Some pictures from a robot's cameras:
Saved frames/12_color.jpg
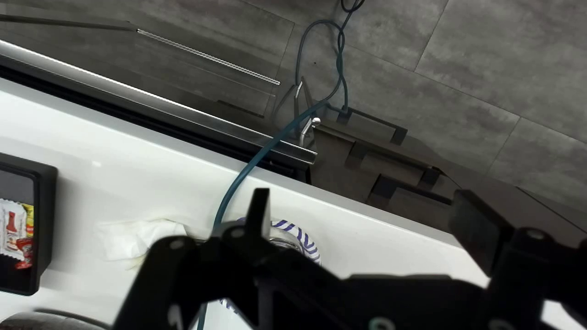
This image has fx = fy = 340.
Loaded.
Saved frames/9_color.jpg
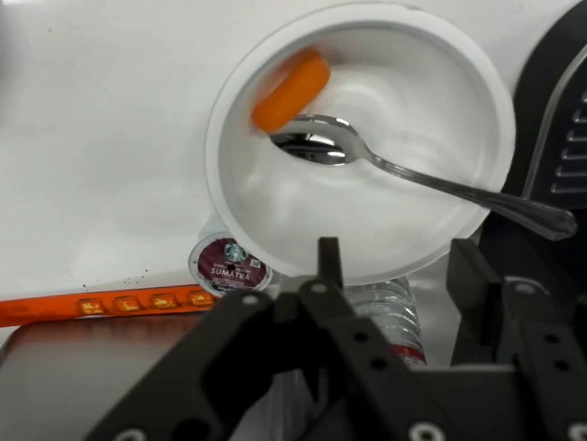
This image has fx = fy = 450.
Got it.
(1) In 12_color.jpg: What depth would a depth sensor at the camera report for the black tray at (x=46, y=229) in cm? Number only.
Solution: 41.2
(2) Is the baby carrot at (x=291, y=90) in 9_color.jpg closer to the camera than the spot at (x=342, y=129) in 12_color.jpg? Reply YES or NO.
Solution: YES
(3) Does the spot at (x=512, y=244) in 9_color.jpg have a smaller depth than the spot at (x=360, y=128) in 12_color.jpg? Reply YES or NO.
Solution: YES
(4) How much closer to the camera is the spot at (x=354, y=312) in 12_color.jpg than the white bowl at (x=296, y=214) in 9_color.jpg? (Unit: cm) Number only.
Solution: 21.9
